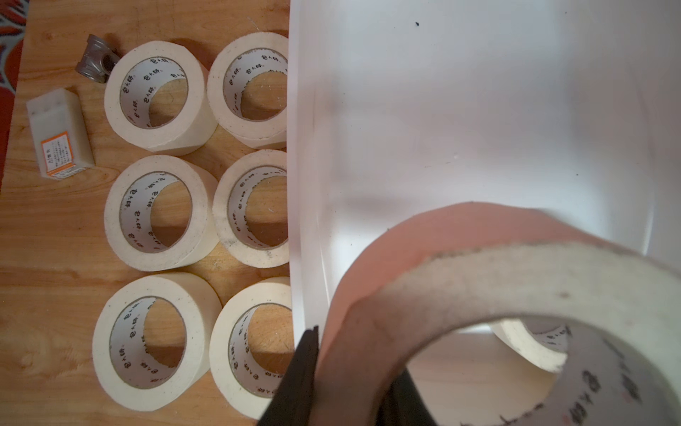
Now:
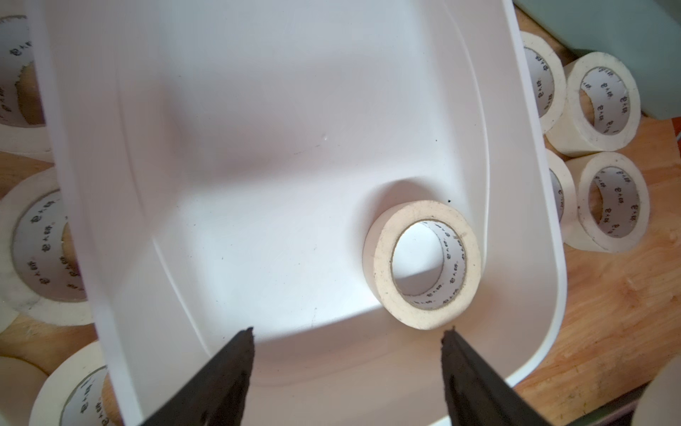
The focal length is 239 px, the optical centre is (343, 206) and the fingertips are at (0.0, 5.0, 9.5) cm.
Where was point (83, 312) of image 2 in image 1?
[259, 258]
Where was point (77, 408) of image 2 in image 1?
[238, 330]
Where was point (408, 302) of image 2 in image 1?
[531, 336]
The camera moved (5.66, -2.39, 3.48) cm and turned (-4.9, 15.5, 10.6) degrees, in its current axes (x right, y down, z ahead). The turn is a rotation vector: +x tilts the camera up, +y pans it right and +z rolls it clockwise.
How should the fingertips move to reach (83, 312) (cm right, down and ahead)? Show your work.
Same point in image 1: (259, 258)
Lens distortion: small
Corrected for the turn = (259, 258) rotated by (4.9, -15.5, -10.6) degrees = (191, 265)
Disparity in x = 191 - 83 = 108 px
Pixels from centre = 191 - 343 = -152 px
Depth = (focal length × move right - pixels from centre × move ahead) / disparity = (239 × 5.66 - (-152) × 3.48) / 108 = (1352.74 - (-528.96)) / 108 = 1881.7 / 108 = 17.4 cm
Right of the camera ≈ -19.0 cm
Down from the camera ≈ 7.3 cm
From the fingertips = (right, down, depth) - fingertips = (-19.0, 7.3, 17.4) - (0.0, 5.0, 9.5) = (-19.0, 2.3, 7.9) cm
Between the fingers? no
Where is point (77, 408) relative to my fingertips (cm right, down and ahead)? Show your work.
Same point in image 1: (238, 330)
Lens distortion: small
Corrected for the turn = (238, 330) rotated by (4.9, -15.5, -10.6) degrees = (184, 347)
Disparity in x = 184 - 77 = 107 px
Pixels from centre = 184 - 343 = -159 px
Depth = (focal length × move right - pixels from centre × move ahead) / disparity = (239 × 5.66 - (-159) × 3.48) / 107 = (1352.74 - (-553.32)) / 107 = 1906.06 / 107 = 17.8 cm
Right of the camera ≈ -19.9 cm
Down from the camera ≈ 14.1 cm
From the fingertips = (right, down, depth) - fingertips = (-19.9, 14.1, 17.8) - (0.0, 5.0, 9.5) = (-19.9, 9.1, 8.3) cm
Between the fingers? no
